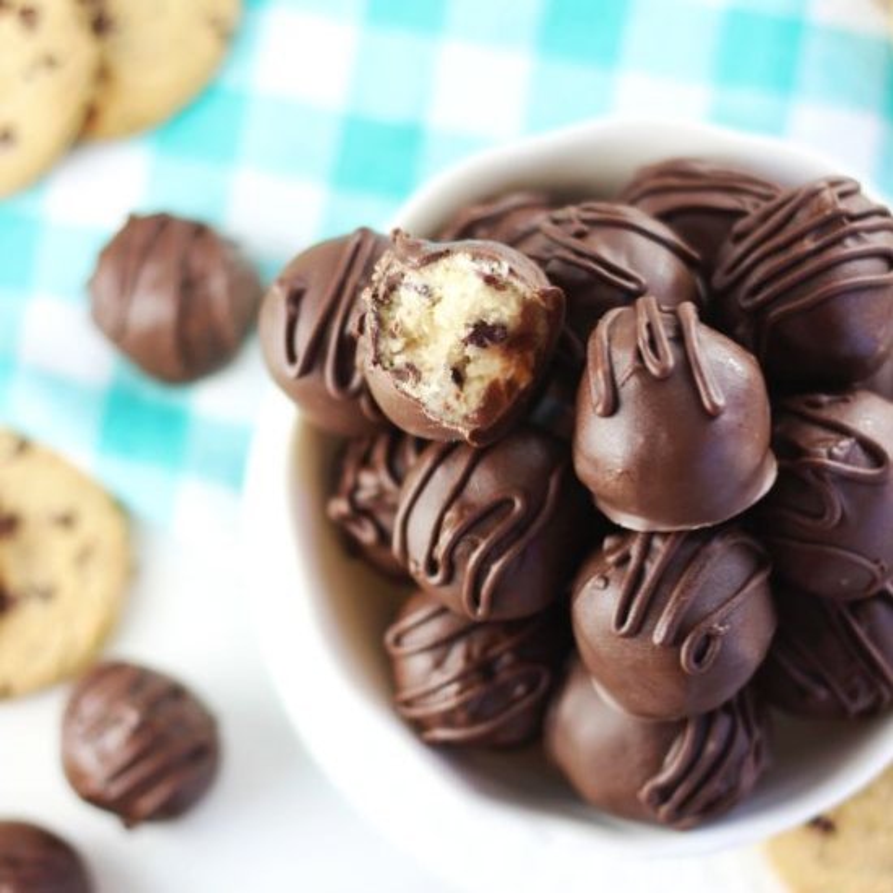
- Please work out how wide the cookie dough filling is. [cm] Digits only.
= 2.7
